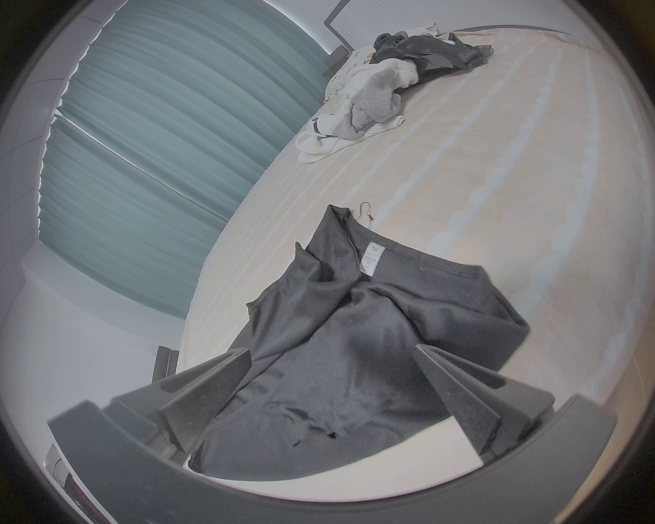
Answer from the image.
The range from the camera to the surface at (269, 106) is 1061 mm.
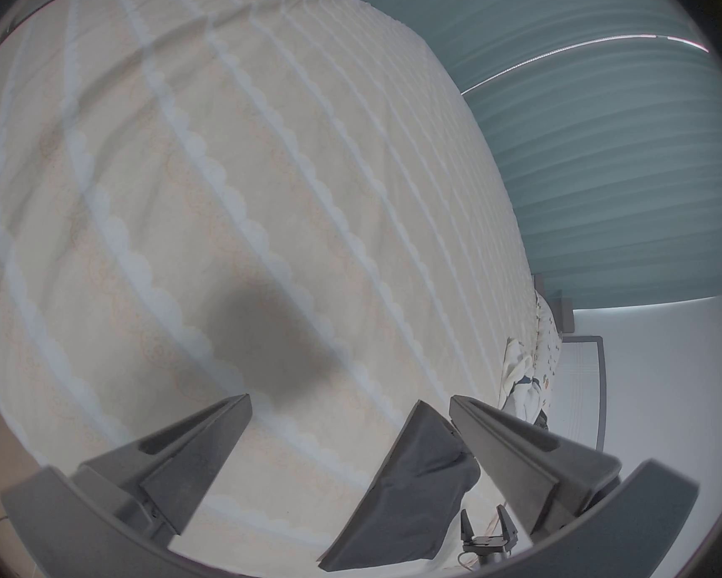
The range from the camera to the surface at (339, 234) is 190 mm.
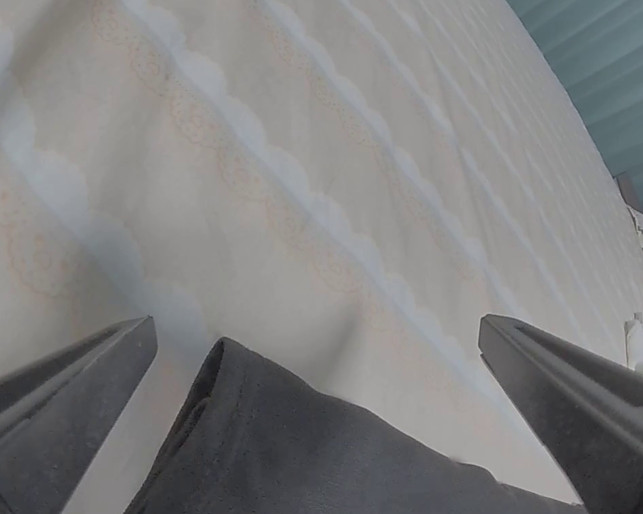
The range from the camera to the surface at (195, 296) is 119 mm.
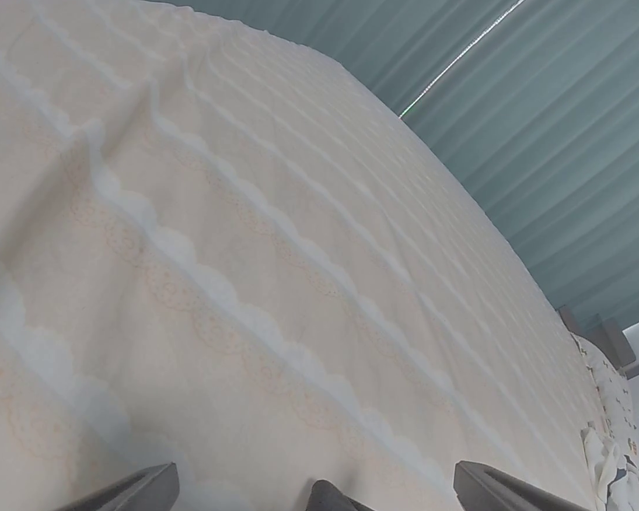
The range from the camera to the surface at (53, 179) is 106 mm.
